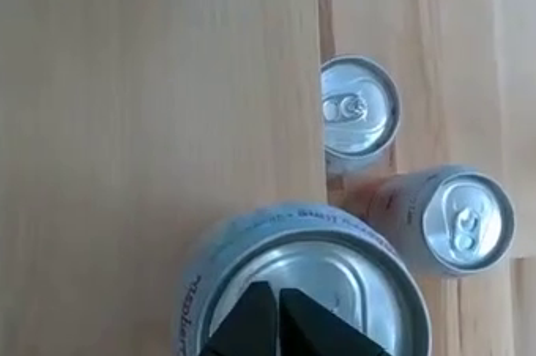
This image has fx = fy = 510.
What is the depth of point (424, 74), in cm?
40.0
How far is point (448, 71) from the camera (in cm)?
40.3
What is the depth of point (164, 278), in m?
0.231
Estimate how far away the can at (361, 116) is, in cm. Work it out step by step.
Physical span ≈ 5.9 cm
Opposite edges: (358, 56), (364, 168)
Span in pixels = √((364 − 358)² + (168 − 56)²) = 112 px
Distance from the camera = focal length × physical span ÷ span in pixels = 510 × 5.9 ÷ 112 = 26.9 cm
